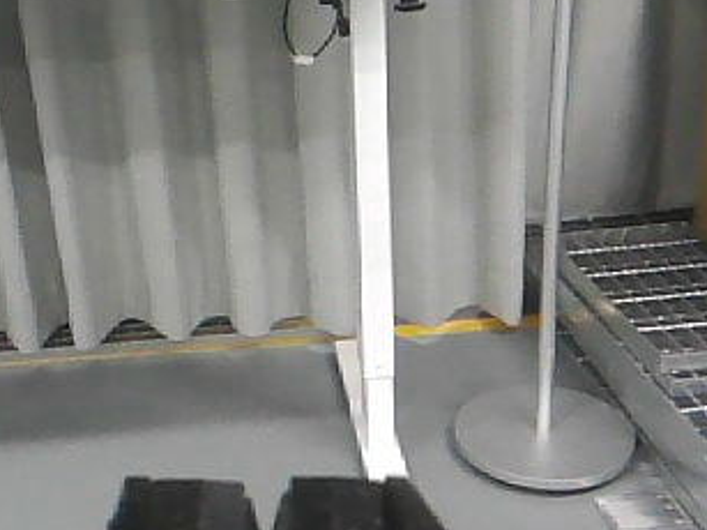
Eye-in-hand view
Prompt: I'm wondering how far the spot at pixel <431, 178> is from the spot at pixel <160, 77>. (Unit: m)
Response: 0.52 m

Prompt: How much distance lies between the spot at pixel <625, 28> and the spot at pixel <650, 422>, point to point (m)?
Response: 0.81 m

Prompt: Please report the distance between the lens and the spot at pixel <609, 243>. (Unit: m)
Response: 2.09 m

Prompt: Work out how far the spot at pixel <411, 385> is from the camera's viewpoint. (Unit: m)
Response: 2.03 m

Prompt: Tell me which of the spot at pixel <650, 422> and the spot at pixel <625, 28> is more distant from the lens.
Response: The spot at pixel <625, 28>

